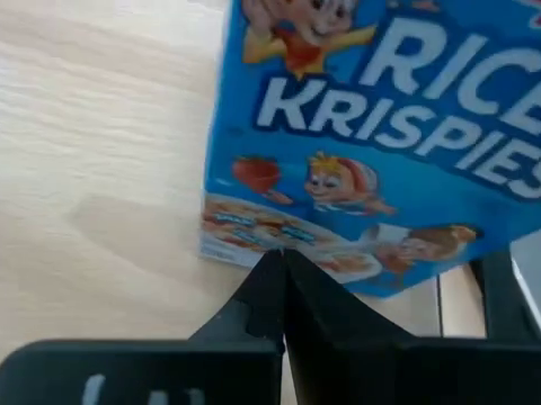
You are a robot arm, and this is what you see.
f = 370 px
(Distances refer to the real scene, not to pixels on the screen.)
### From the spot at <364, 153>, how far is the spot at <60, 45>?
~154 millimetres

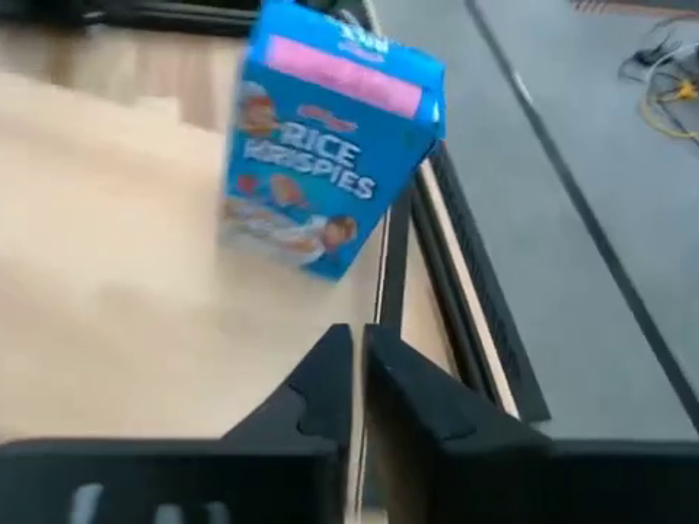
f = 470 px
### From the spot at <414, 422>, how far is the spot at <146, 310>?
~194 millimetres

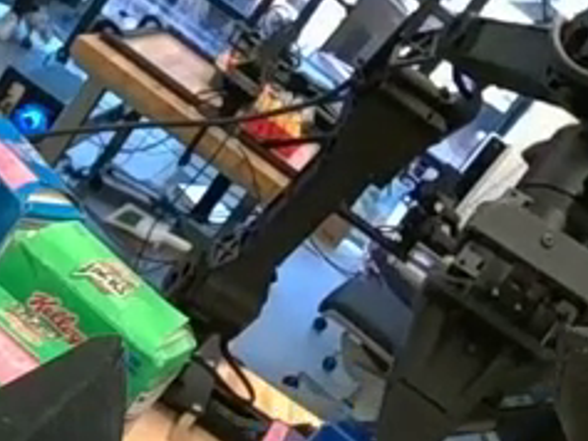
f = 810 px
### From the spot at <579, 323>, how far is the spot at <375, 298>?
~2475 millimetres

